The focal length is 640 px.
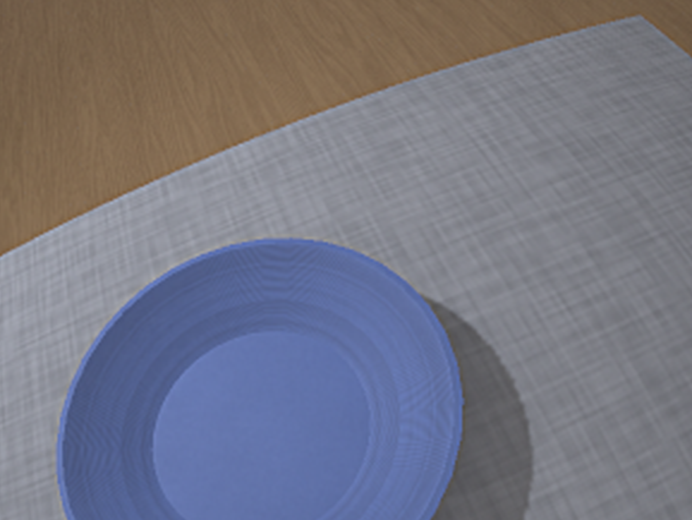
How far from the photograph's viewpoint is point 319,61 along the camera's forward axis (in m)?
1.628

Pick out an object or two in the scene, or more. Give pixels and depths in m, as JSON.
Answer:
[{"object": "plate", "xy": [259, 432], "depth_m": 0.244}]

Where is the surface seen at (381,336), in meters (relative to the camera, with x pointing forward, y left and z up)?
(0.251, -0.014, -0.030)

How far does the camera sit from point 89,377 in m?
0.253

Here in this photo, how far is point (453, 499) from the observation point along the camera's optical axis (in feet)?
0.717

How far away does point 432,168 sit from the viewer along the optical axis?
31.9cm

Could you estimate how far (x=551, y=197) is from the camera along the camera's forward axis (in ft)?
0.972

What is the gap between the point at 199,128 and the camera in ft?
5.078

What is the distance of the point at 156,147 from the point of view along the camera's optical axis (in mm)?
1538

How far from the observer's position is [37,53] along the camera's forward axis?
6.721 ft
